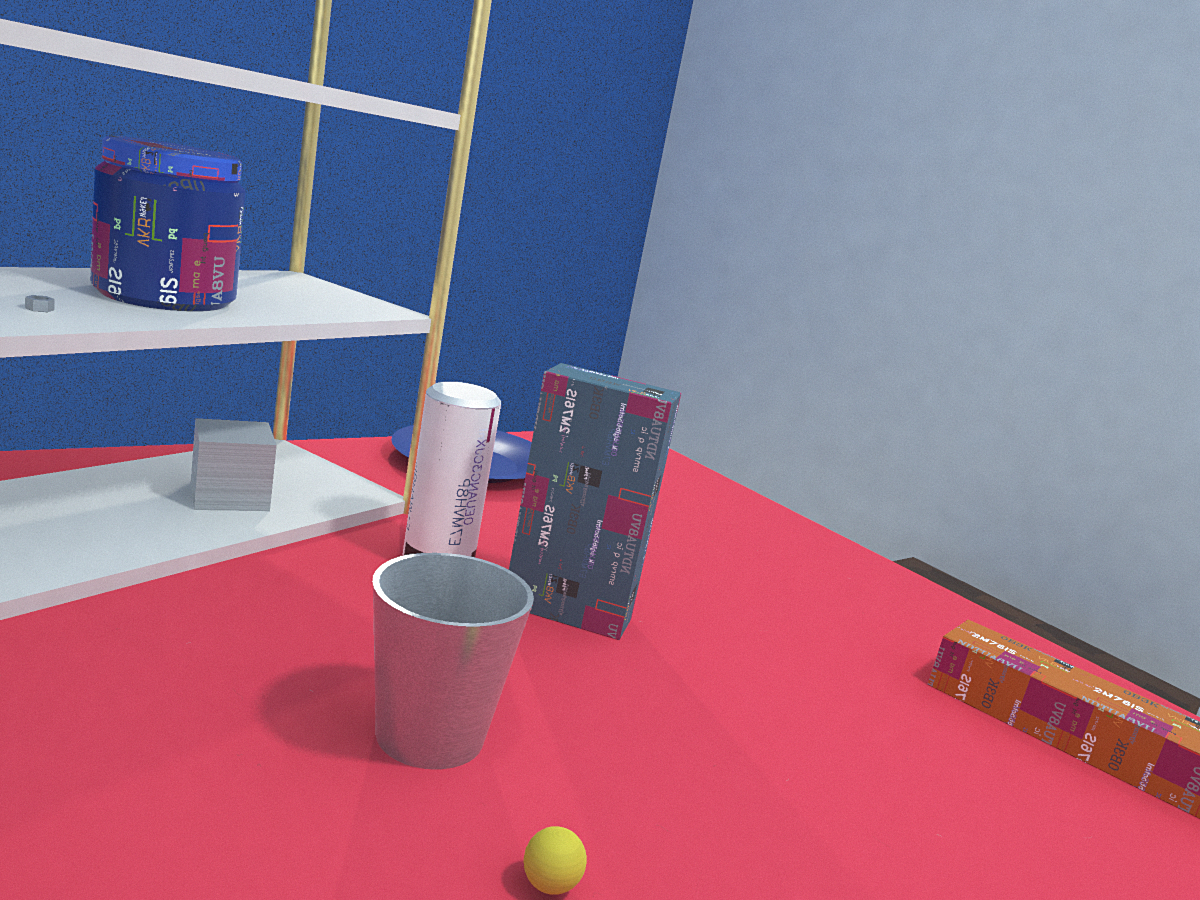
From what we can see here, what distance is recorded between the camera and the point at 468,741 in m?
0.504

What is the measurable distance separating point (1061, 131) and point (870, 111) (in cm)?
63.0

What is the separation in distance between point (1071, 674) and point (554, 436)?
0.383 m

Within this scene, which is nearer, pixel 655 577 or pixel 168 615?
pixel 168 615

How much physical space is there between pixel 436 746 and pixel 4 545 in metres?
0.324

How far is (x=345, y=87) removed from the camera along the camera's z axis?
288.2cm

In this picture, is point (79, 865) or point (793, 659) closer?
point (79, 865)

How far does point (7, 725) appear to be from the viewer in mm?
473

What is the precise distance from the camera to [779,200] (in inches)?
138.50

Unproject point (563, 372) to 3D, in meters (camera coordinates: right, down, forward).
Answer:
(-0.024, -0.051, 0.648)

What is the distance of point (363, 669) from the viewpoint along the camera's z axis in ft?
1.899

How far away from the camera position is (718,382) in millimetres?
3769

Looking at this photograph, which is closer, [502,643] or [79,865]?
[79,865]

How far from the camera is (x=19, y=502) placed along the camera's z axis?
67.5 centimetres

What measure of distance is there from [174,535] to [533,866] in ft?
1.242

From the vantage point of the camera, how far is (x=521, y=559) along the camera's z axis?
0.678 metres

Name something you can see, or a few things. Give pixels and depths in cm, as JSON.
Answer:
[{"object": "can", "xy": [452, 469], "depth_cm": 68.6}, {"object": "jar", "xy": [166, 225], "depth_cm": 60.8}]

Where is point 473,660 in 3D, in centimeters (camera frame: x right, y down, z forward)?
(-6.1, 10.2, 47.8)
